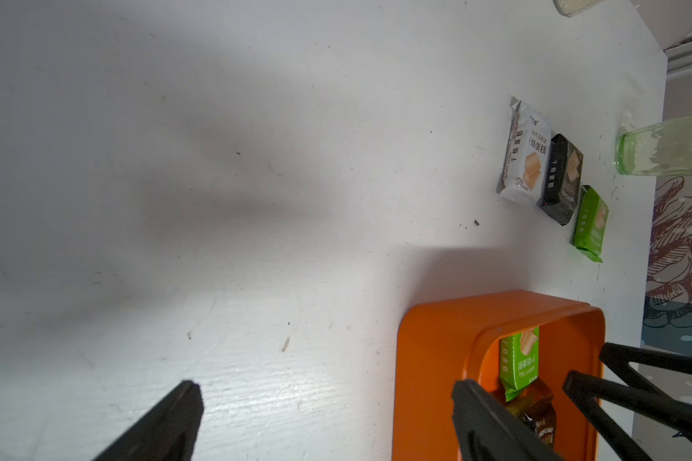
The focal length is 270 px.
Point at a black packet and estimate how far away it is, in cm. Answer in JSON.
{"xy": [558, 204], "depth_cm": 27.9}
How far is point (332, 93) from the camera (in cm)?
16.3
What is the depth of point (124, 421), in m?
0.121
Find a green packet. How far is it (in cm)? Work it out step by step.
Position in the image: (593, 212)
Edge pixels: (587, 256), (595, 191)
Span in the image = √((595 - 587)² + (256 - 191)²) = 65 px
Physical span ≈ 7.5 cm
Distance from the camera = focal length × physical span / span in the image = 270 × 7.5 / 65 = 31.2 cm
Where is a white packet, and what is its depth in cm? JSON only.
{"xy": [531, 130], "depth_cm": 24.8}
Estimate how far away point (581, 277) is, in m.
0.347
